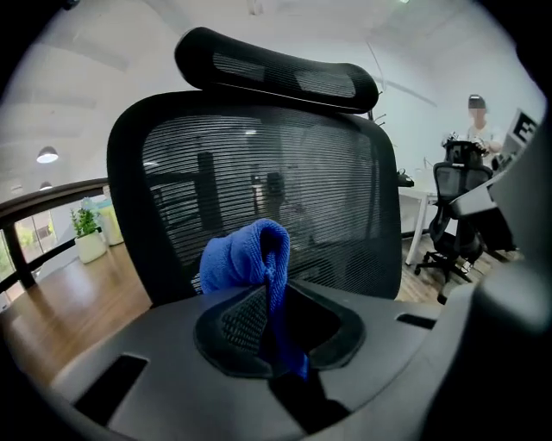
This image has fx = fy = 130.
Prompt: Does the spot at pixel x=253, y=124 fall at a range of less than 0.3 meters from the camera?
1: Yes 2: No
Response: 1: Yes

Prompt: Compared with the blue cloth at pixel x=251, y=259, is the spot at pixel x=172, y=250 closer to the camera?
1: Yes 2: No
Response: 2: No

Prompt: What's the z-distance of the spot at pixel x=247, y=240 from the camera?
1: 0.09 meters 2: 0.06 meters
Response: 1: 0.09 meters

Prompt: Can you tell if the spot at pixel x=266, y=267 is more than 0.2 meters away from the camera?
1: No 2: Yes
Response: 1: No

